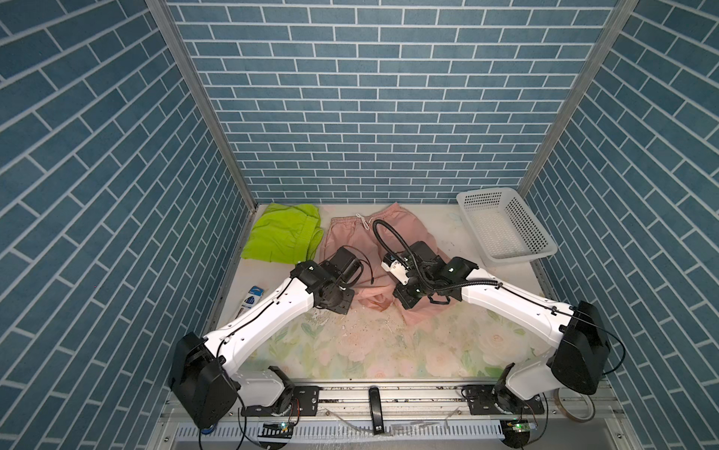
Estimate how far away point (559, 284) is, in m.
0.992
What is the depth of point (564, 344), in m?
0.419
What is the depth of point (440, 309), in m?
0.918
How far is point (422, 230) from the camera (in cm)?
115.2
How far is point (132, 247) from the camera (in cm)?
64.5
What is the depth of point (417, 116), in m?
0.966
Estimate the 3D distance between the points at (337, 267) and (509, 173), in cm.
91.2
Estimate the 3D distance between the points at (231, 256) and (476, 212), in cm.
105.2
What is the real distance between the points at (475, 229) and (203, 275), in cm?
96.8
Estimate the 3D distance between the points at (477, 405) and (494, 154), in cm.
86.9
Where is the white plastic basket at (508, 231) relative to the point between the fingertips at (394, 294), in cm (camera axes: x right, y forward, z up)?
50.5, 34.9, 18.3
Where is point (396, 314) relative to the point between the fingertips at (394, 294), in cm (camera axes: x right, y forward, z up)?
1.4, 9.9, -8.9
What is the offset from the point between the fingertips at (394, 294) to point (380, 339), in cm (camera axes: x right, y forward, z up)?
-4.0, 5.7, -15.5
